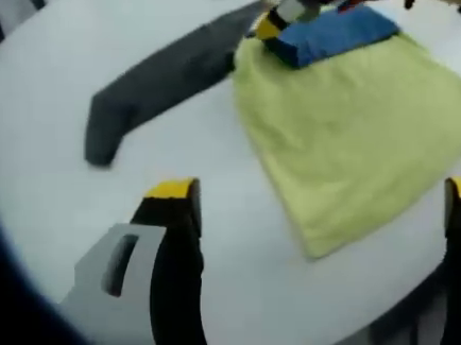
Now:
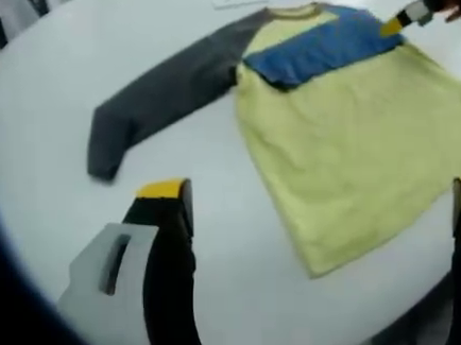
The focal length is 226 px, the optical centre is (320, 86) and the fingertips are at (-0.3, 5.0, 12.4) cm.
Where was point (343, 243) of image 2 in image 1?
[341, 226]
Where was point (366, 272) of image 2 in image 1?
[364, 256]
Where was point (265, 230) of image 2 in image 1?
[263, 212]
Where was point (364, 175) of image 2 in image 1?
[361, 159]
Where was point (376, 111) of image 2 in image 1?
[372, 98]
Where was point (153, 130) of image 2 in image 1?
[150, 115]
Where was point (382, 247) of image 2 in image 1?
[380, 231]
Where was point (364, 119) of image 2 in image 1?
[360, 105]
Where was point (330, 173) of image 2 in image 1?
[327, 157]
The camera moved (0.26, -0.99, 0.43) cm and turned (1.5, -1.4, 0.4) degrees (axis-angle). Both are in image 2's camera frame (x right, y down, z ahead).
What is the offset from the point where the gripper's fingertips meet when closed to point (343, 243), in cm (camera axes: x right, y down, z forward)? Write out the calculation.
In image 1: (341, 226)
Lens distortion: too large to triangulate
Depth by eye ≈ 15.9 cm
Right of the camera ≈ 1.9 cm
Down from the camera ≈ 13.5 cm
From the fingertips = (right, down, depth) - fingertips = (1.9, 13.5, 15.9) - (-0.3, 5.0, 12.4) = (2.2, 8.5, 3.5) cm
Would closing now pinch that exact spot? no
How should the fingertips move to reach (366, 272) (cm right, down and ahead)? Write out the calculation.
In image 1: (364, 256)
Lens distortion: too large to triangulate
Depth by eye ≈ 14.0 cm
Right of the camera ≈ 3.9 cm
Down from the camera ≈ 15.7 cm
From the fingertips = (right, down, depth) - fingertips = (3.9, 15.7, 14.0) - (-0.3, 5.0, 12.4) = (4.2, 10.7, 1.6) cm
Would closing now pinch that exact spot? no
